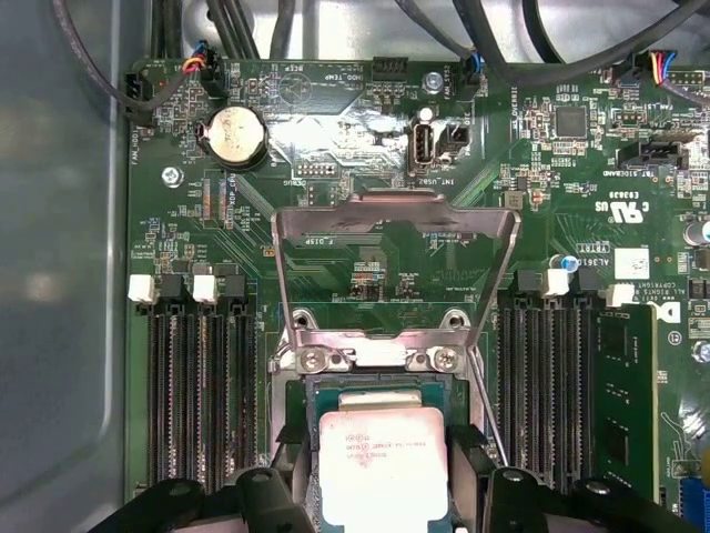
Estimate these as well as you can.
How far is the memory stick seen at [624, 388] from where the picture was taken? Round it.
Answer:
14 cm
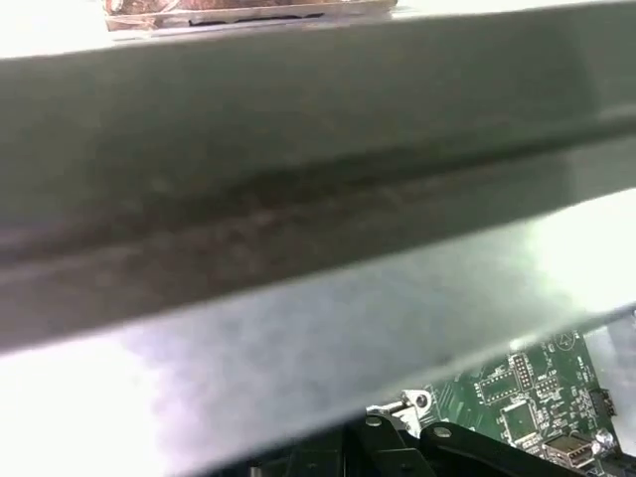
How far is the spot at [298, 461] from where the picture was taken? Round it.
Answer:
10 cm
